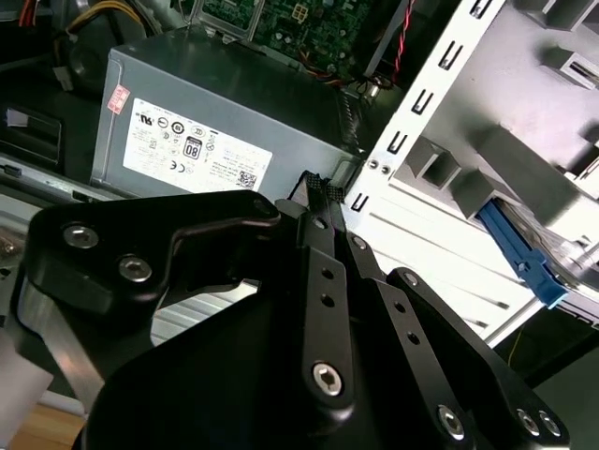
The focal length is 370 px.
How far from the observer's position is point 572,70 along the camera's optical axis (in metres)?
0.290

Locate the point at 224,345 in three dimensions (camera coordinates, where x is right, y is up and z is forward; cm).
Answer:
(-1.4, -2.4, 7.1)

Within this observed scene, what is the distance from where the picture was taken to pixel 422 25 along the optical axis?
0.542ft

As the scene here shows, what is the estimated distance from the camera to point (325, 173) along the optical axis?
209 mm

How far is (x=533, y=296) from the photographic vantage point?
0.458 m

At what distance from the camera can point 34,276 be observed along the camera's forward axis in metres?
0.067

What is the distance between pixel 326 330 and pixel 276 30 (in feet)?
0.920

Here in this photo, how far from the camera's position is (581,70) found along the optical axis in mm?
291

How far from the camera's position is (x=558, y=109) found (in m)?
0.329

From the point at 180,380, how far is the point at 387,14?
0.229m

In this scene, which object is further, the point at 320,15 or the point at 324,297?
the point at 320,15

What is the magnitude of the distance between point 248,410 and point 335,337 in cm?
2.1

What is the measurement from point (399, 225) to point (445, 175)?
0.093 metres

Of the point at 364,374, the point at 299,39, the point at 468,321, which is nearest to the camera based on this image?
the point at 364,374

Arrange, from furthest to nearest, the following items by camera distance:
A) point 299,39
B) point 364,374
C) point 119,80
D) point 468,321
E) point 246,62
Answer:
point 468,321 > point 299,39 > point 246,62 > point 119,80 > point 364,374

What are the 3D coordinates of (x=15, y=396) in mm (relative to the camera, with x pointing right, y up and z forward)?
(-288, -176, 374)

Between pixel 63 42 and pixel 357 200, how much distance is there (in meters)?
0.290

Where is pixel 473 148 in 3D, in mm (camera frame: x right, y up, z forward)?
(168, 71, 354)

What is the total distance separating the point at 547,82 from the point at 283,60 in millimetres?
229

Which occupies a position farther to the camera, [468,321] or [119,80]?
[468,321]

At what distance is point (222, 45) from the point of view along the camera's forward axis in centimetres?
27.3

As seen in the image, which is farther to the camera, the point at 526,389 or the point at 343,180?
the point at 343,180

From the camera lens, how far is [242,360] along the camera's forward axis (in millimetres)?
70
